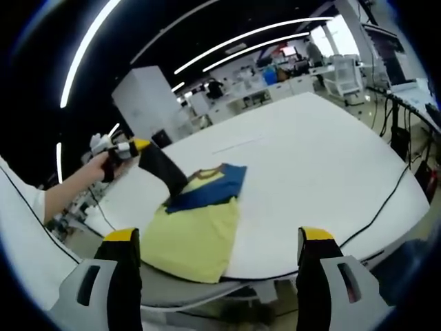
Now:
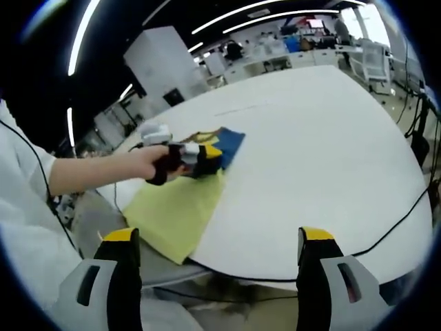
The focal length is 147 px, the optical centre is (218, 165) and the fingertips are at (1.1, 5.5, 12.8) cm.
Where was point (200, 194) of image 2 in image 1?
[217, 221]
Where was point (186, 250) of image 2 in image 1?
[218, 271]
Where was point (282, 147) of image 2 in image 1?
[282, 172]
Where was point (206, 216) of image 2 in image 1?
[229, 238]
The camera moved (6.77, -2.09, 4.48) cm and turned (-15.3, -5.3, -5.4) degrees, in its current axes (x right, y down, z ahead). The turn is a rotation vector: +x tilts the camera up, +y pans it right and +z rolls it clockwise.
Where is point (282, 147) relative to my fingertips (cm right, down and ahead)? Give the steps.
In image 1: (282, 172)
Lens distortion: small
Corrected for the turn = (282, 172) rotated by (15.3, 5.3, 5.4) degrees = (301, 139)
Parallax in x = 301 - 282 = 19 px
Pixels from centre = 301 - 218 = 83 px
Depth = (focal length * move right - pixels from centre * move ahead) / parallax = (147 * 6.77 - 83 * 4.48) / 19 = (995.19 - 371.84) / 19 = 623.35 / 19 = 32.8 cm
Right of the camera ≈ 15.7 cm
Down from the camera ≈ -4.5 cm
From the fingertips = (right, down, depth) - fingertips = (15.7, -4.5, 32.8) - (1.1, 5.5, 12.8) = (14.6, -10.0, 20.0) cm
Between the fingers? no
